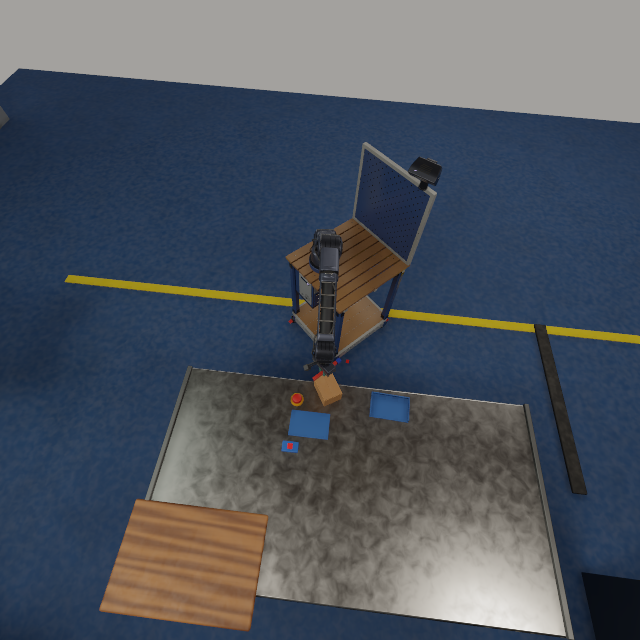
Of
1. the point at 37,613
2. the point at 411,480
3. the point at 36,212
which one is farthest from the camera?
the point at 36,212

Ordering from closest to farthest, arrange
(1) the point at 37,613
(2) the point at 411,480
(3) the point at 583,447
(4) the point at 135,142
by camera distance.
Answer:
(2) the point at 411,480
(1) the point at 37,613
(3) the point at 583,447
(4) the point at 135,142

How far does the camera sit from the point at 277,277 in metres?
3.348

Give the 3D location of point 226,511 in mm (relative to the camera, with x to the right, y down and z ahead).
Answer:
(-413, 847, 1586)

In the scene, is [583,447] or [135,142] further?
[135,142]

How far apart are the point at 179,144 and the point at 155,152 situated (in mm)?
299

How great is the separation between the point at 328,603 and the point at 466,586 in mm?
578

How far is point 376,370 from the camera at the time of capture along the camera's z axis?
2.896 m

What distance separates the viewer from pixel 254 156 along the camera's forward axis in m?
4.257

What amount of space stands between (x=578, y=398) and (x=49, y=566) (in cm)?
383.6

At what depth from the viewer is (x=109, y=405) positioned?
2689mm

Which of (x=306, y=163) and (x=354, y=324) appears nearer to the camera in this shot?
(x=354, y=324)

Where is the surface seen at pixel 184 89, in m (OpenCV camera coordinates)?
(-1.878, -3.194, 4.968)

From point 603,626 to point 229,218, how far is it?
4.136 metres

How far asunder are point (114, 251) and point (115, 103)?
265.7 cm

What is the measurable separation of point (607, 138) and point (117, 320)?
20.205 feet

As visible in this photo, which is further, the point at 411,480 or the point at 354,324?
the point at 354,324

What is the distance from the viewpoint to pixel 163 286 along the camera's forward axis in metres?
3.244

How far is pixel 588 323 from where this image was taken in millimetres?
3185

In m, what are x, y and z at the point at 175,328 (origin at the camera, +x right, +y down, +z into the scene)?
(-1.225, 0.072, 3.041)

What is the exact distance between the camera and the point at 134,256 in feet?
11.247

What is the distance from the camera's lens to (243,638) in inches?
80.02

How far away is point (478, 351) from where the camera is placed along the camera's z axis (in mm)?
3010
